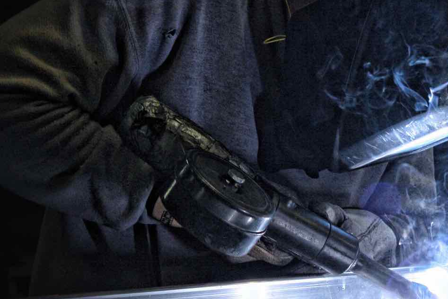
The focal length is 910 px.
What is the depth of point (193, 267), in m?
1.152
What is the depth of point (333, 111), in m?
0.936
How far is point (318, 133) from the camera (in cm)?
96.7
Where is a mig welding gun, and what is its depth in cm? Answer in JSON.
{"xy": [249, 203], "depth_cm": 88.5}
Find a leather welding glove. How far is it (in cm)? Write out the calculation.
Position in the image: (363, 230)
Edges: (313, 203), (396, 258)
Size in the image = sqrt((396 - 313)^2 + (258 - 203)^2) = 100 px
Real size ≈ 12.9 cm
Distance from the camera = focal length * real size / size in the image = 910 * 12.9 / 100 = 117.4 cm
